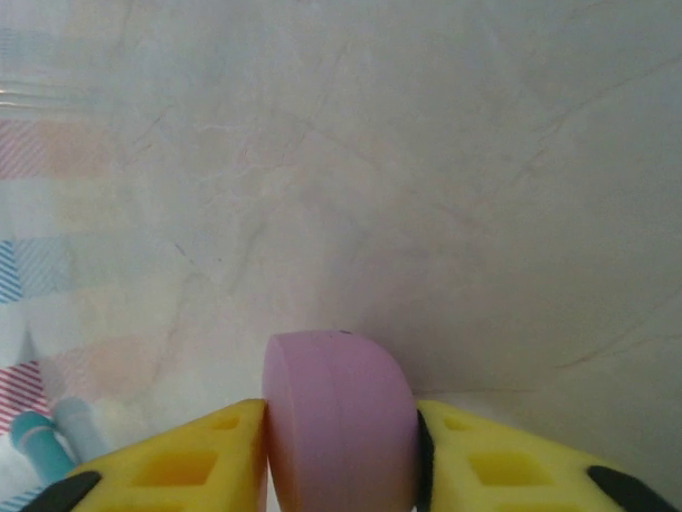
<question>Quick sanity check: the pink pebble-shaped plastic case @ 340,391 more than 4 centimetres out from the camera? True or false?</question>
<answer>true</answer>
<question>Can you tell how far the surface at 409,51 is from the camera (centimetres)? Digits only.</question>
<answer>9.7</answer>
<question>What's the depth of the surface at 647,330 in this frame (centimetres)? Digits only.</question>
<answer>7.4</answer>
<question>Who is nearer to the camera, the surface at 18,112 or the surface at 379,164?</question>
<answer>surface at 379,164</answer>
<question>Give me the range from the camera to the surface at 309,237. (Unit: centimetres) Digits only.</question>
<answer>13.2</answer>
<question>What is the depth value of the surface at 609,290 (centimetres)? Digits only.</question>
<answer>7.7</answer>
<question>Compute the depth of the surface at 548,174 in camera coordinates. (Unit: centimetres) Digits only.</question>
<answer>8.1</answer>
